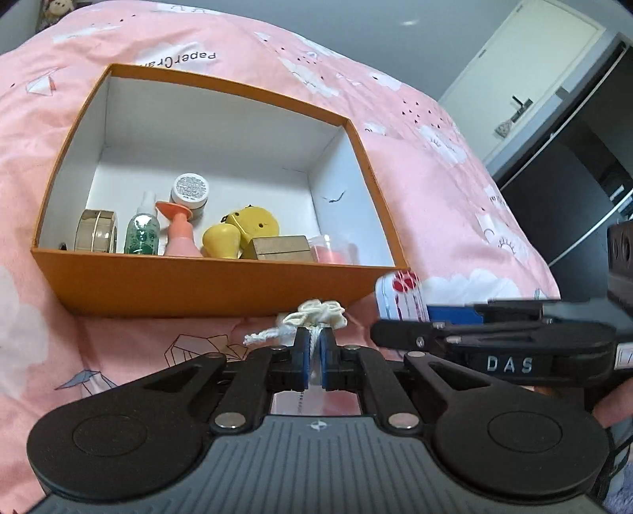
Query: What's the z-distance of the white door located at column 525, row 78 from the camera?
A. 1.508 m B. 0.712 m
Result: A
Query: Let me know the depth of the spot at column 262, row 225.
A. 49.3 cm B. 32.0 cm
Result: B
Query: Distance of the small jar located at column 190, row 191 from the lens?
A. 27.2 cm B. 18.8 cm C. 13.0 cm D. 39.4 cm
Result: A
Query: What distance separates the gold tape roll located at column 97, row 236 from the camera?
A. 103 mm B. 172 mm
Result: B
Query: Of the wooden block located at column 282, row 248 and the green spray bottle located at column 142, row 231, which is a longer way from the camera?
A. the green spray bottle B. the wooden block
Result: B
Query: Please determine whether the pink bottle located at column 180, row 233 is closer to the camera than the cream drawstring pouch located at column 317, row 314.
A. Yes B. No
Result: B
